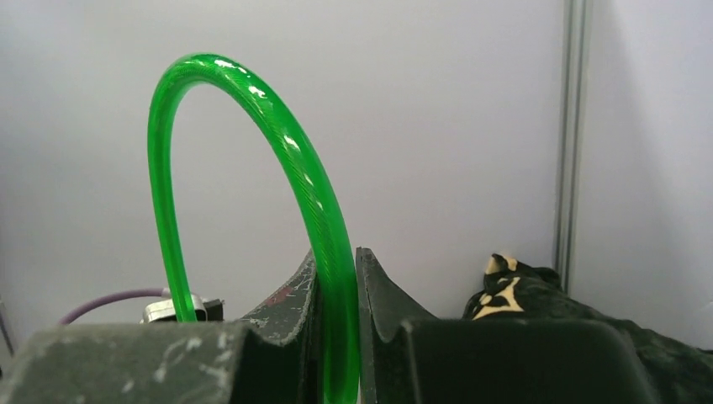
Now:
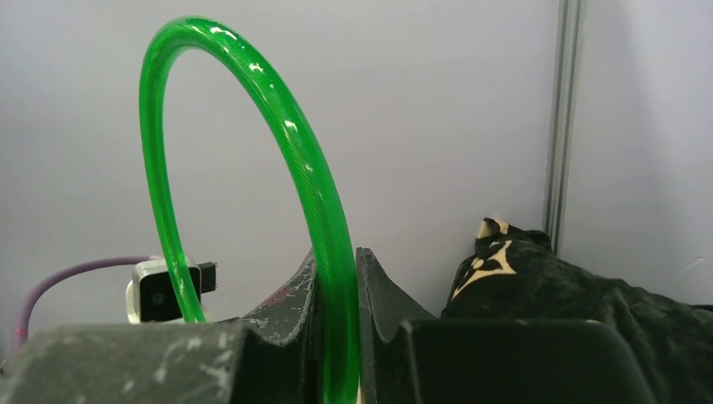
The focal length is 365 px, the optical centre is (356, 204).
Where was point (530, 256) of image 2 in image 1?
[538, 293]
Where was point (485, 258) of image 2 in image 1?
[493, 294]
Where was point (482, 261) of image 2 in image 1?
[490, 297]
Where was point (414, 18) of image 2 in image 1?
[422, 66]
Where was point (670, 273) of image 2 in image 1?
[682, 316]
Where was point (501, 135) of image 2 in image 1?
[508, 174]
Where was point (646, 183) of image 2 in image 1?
[652, 225]
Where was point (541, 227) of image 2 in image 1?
[551, 265]
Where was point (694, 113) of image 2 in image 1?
[696, 158]
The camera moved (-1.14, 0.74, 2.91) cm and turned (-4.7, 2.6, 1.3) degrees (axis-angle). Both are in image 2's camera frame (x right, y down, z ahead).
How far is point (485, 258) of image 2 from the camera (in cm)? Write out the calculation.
Same point in image 1: (493, 294)
Lens distortion: small
With the camera's turn undone = (493, 294) rotated by (4.7, -2.6, -1.3) degrees = (474, 259)
Parallax in x = 474 − 485 = -11 px
Pixels from centre = 474 − 356 = 118 px
Depth = (focal length × move right − pixels from centre × move ahead) / parallax = (365 × (-1.14) − 118 × 2.91) / (-11) = (-416.1 − 343.38) / (-11) = -759.48 / (-11) = 69.0 cm
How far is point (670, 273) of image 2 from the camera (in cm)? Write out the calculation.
Same point in image 1: (682, 316)
Lens distortion: small
With the camera's turn undone = (682, 316) rotated by (4.7, -2.6, -1.3) degrees = (649, 274)
Parallax in x = 649 − 670 = -21 px
Pixels from centre = 649 − 356 = 293 px
Depth = (focal length × move right − pixels from centre × move ahead) / parallax = (365 × (-1.14) − 293 × 2.91) / (-21) = (-416.1 − 852.63) / (-21) = -1268.73 / (-21) = 60.4 cm
